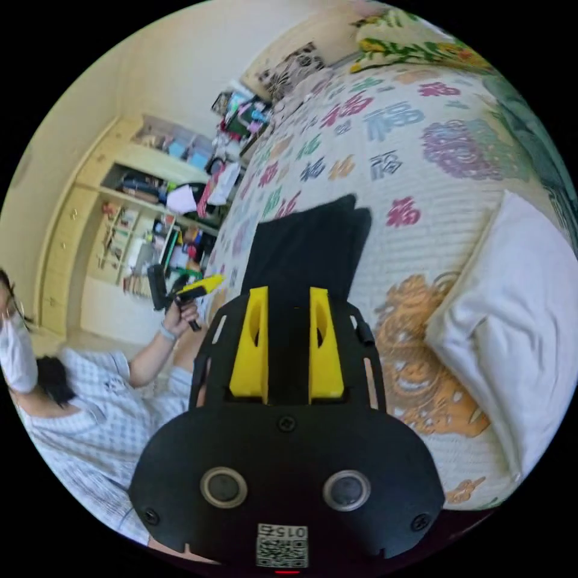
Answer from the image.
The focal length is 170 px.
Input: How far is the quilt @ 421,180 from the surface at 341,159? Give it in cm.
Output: 20.4
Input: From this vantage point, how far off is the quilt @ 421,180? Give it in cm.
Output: 16.0
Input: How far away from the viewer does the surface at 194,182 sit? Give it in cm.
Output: 158.8
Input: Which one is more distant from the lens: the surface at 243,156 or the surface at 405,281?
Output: surface at 243,156
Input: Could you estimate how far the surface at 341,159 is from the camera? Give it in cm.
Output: 29.4
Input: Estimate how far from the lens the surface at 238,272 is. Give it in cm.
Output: 55.3
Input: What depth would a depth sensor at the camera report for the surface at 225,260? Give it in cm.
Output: 71.2
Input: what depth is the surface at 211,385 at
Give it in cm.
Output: 6.0
